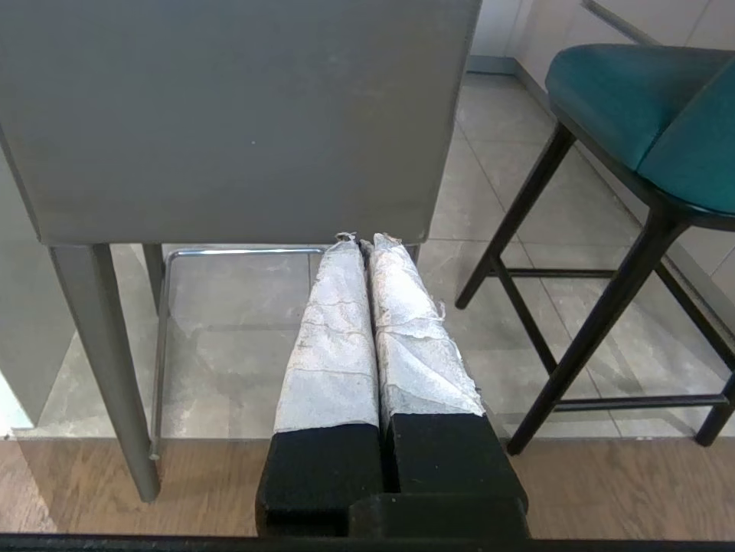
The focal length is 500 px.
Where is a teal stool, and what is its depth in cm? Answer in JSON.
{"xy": [687, 116], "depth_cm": 53.2}
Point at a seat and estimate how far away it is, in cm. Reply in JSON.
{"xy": [622, 87], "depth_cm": 64.3}
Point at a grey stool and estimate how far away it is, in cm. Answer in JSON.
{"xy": [213, 121], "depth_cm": 39.4}
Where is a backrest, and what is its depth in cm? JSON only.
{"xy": [727, 158], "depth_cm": 52.2}
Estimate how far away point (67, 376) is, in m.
0.95
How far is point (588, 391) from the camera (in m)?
1.02
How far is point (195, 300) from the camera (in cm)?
111.4
